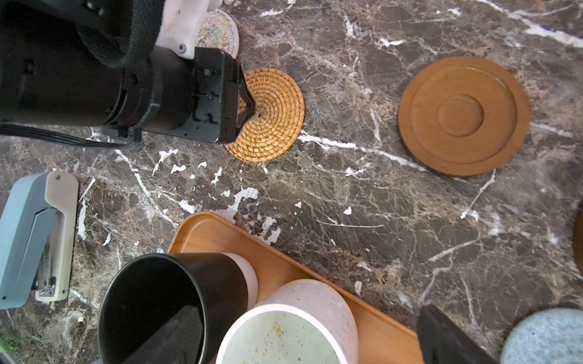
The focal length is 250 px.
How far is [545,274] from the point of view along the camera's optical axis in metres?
0.193

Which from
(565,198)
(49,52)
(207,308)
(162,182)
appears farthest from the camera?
(162,182)

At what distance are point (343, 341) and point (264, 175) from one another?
0.173 metres

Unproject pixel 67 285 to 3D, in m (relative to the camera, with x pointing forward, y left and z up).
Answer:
(0.333, 0.283, -0.123)

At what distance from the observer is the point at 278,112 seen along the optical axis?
0.918 ft

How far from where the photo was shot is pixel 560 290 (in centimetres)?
18.9

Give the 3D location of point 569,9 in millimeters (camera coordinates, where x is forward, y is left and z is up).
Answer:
(213, -261, 152)

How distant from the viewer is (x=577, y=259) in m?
0.185

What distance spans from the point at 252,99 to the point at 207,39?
12.3 cm

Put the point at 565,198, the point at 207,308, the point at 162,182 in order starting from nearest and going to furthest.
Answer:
1. the point at 207,308
2. the point at 565,198
3. the point at 162,182

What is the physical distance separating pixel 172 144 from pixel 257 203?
0.137 m

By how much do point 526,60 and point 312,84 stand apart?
8.15 inches

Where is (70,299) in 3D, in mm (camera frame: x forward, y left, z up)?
(334, 279, -140)

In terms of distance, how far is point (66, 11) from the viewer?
97mm

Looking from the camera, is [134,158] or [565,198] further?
[134,158]

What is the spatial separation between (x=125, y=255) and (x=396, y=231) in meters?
0.319

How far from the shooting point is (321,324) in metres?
0.147

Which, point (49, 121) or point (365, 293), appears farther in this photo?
point (365, 293)

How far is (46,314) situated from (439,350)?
0.462m

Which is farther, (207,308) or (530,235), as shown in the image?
(530,235)

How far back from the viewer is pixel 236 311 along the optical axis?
20.1cm

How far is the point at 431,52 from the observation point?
244mm

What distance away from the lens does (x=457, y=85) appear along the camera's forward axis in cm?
22.5
